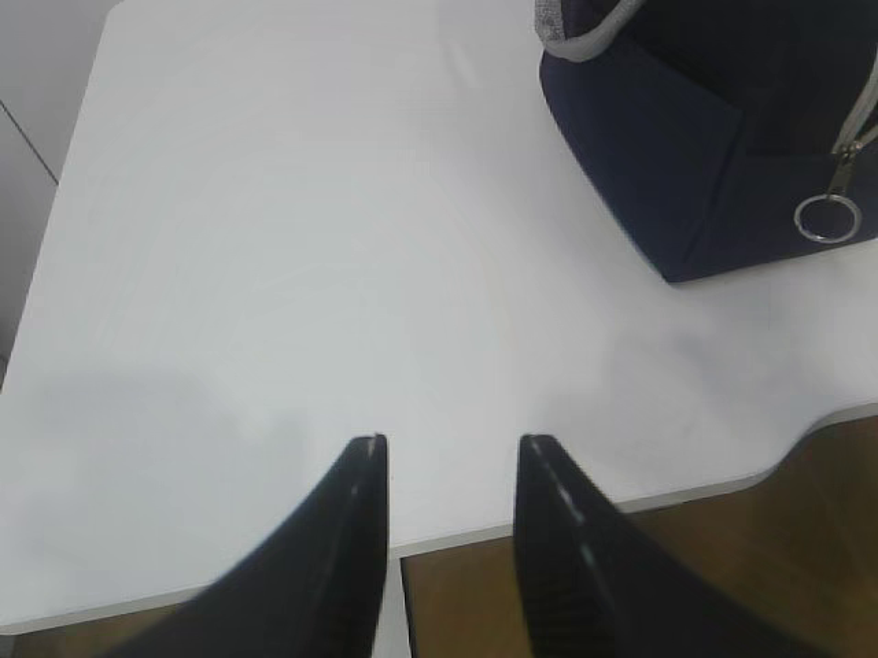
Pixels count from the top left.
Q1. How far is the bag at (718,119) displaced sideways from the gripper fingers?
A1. Approximately 13 centimetres to the right.

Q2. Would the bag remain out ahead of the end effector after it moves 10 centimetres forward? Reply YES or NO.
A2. YES

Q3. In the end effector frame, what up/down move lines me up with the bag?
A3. Jog 4 centimetres up.

